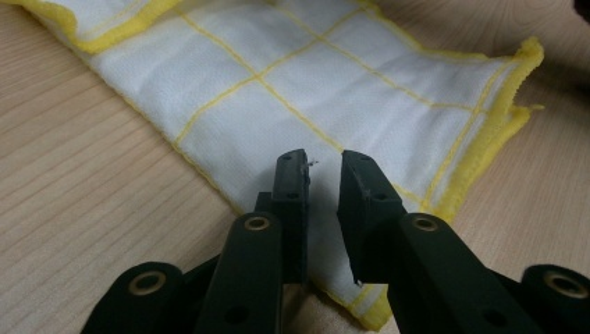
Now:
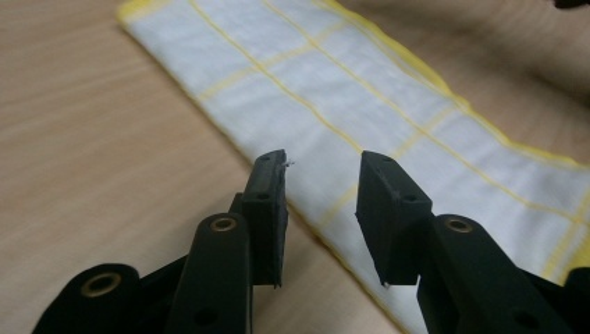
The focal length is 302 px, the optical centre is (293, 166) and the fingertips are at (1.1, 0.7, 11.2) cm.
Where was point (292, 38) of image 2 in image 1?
out of view
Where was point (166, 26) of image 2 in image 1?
out of view
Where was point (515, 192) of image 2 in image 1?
[419, 94]
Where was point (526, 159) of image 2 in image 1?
[435, 61]
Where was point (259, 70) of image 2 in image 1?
out of view
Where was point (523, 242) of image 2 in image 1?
[422, 142]
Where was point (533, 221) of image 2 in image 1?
[434, 120]
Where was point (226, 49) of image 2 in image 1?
out of view
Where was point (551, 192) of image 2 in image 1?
[455, 88]
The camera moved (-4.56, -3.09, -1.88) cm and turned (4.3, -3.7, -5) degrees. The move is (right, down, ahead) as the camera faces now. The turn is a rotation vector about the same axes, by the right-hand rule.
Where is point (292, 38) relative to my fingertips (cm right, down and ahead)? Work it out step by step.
Same point in image 1: out of view, so can't triangulate
Estimated depth ≈ 19.9 cm
Right of the camera = (x - centre x) · depth / focal length = (292 - 293) · 19.9 / 302 = -0.1 cm
Down from the camera = (y - centre y) · depth / focal length = (38 - 166) · 19.9 / 302 = -8.4 cm
Offset = (right, down, depth) - fingertips = (-0.1, -8.4, 19.9) - (1.1, 0.7, 11.2) = (-1.2, -9.1, 8.7) cm
Between the fingers? no
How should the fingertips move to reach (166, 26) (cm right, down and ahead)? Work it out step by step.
Same point in image 1: out of view, so can't triangulate
Estimated depth ≈ 18.3 cm
Right of the camera ≈ -7.8 cm
Down from the camera ≈ -8.6 cm
Offset = (right, down, depth) - fingertips = (-7.8, -8.6, 18.3) - (1.1, 0.7, 11.2) = (-8.9, -9.3, 7.1) cm
Between the fingers? no
